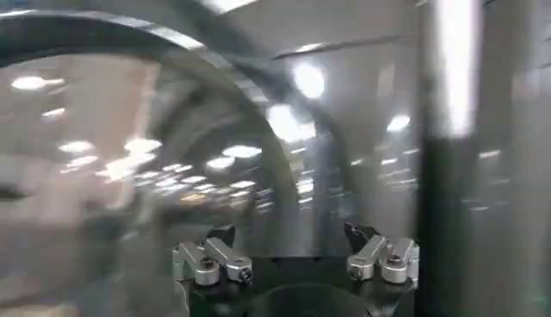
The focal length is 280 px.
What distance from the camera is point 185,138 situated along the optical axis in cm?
37.6
